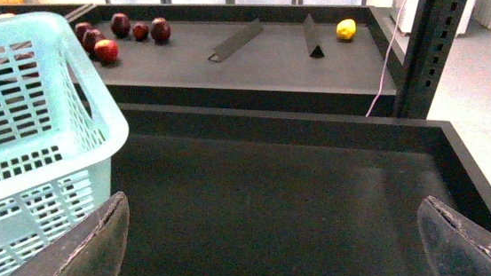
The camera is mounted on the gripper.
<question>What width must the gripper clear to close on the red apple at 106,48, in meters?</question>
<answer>Around 0.071 m across.</answer>
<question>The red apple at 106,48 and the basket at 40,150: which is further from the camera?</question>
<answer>It would be the red apple.</answer>
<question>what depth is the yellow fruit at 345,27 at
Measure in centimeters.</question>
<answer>That's 125.2 cm.</answer>
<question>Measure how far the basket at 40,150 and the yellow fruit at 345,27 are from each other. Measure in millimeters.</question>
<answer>1063 mm or so.</answer>
